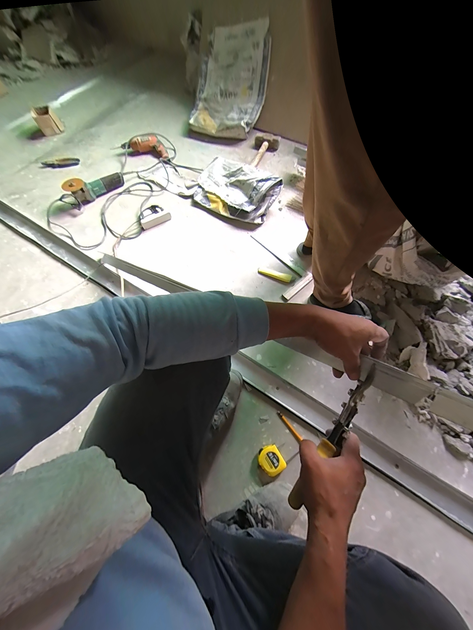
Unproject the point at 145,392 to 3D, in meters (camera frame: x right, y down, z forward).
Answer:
(-0.143, 0.123, 0.339)

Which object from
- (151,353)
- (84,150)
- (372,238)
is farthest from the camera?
(84,150)

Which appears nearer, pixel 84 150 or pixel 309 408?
pixel 309 408

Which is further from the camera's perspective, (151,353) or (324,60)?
(324,60)

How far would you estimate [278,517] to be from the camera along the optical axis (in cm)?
53.7

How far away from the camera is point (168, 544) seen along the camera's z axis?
0.859 feet

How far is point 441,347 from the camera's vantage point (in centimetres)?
71.5

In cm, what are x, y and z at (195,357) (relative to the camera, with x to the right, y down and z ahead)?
(-5.2, 5.4, 27.7)

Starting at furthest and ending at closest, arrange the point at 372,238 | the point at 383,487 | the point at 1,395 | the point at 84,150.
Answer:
the point at 84,150, the point at 383,487, the point at 372,238, the point at 1,395

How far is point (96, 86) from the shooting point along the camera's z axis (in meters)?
1.466

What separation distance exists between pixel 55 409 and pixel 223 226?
99.0 cm

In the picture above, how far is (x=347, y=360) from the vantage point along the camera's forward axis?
312 mm

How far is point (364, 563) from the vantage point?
0.292 m

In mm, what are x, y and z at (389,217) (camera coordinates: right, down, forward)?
(315, -200, 443)

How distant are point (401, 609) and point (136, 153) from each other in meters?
1.832

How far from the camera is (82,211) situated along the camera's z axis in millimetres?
1119

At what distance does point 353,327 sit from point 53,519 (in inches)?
13.24

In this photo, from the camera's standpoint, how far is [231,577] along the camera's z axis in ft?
0.969

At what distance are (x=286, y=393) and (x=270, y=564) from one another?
0.448 meters

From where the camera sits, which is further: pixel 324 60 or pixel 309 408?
pixel 309 408

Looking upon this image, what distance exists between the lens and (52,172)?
1279 millimetres

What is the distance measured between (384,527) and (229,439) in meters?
0.469

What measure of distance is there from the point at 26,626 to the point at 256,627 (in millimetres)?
280
